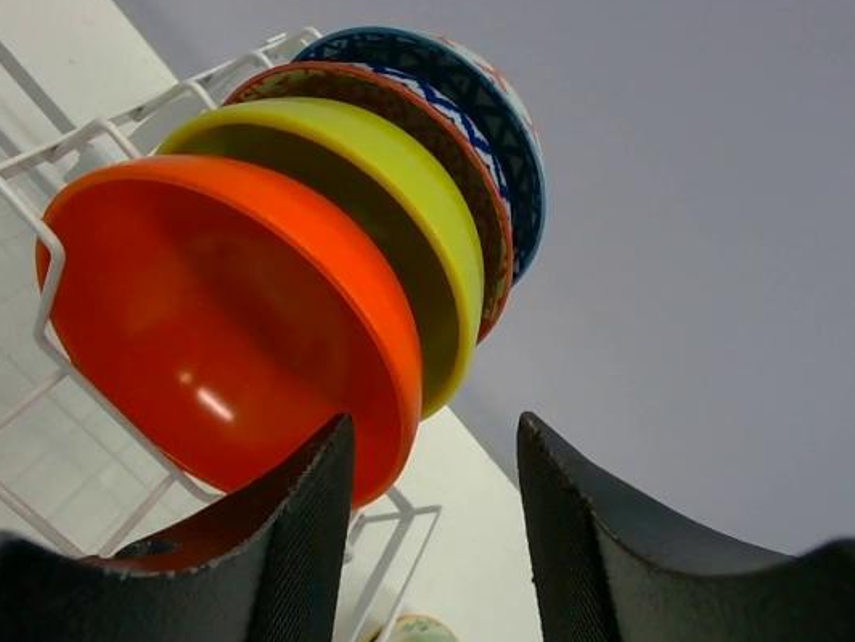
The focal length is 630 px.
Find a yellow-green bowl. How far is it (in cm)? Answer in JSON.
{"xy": [335, 147], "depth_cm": 15.5}
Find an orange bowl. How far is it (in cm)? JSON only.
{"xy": [233, 314], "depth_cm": 20.9}
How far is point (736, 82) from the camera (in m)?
0.411
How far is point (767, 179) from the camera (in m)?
0.442
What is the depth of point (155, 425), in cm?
19.8
